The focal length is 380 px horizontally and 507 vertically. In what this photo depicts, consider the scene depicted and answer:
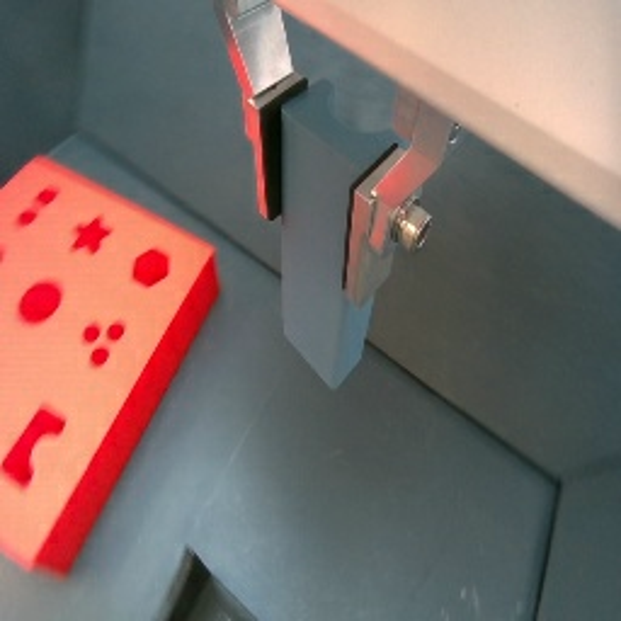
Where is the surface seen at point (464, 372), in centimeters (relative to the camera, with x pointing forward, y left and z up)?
(34.4, -14.7, -4.3)

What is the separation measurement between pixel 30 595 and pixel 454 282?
1.266 ft

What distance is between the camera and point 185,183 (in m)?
0.444

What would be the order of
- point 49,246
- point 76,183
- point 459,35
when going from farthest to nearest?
point 76,183, point 49,246, point 459,35

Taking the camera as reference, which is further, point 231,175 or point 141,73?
point 141,73

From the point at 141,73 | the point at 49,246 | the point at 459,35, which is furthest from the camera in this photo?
the point at 141,73

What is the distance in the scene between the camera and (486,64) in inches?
2.49

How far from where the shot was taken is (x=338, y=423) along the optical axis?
1.136ft

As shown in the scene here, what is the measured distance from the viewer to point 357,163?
11.8cm

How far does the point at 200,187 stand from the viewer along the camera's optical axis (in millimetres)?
437

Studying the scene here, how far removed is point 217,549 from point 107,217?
258mm

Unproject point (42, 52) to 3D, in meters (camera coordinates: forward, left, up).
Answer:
(0.453, 0.315, 0.234)

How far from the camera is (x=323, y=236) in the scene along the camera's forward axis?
0.144 meters

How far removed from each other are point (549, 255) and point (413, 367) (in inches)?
5.26

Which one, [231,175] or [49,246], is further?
[231,175]

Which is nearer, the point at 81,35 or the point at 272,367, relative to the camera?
the point at 272,367

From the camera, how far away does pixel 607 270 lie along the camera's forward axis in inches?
11.59

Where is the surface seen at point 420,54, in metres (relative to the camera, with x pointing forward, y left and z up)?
(0.070, -0.022, 0.036)

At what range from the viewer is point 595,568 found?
274 mm

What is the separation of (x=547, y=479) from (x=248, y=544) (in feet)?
0.862

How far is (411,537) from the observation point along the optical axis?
307 mm

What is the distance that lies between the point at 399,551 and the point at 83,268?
13.09 inches

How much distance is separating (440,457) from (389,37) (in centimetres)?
31.5
